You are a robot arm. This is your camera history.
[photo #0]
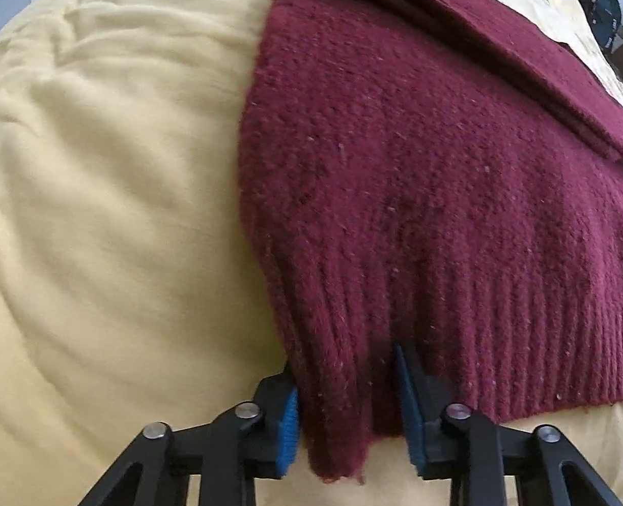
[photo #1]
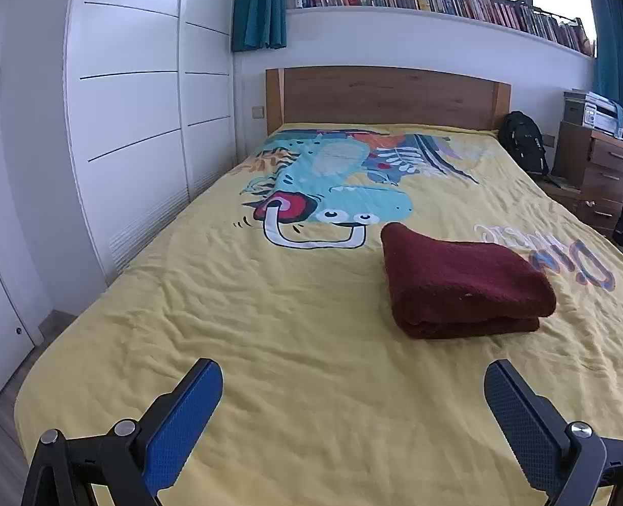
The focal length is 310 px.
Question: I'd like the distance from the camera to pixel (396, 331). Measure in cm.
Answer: 43.4 cm or so.

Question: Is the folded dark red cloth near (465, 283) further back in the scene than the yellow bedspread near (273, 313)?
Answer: no

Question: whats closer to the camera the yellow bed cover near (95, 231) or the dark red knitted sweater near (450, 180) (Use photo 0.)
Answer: The yellow bed cover, by the look of it.

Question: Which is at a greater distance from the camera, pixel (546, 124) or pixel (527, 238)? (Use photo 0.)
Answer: The farther one is pixel (546, 124).

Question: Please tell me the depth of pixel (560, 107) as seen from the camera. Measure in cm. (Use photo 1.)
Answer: Roughly 149.5 cm.

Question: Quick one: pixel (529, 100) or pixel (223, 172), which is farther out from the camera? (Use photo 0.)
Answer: The more distant is pixel (529, 100).

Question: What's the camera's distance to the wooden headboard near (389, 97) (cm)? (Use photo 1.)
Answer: Its depth is about 174.1 cm.

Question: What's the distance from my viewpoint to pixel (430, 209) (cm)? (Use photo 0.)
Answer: 12.3 cm from the camera.

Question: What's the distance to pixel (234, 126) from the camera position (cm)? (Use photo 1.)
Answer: It's roughly 204.9 cm from the lens.

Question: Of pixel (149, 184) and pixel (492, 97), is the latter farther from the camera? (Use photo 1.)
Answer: yes

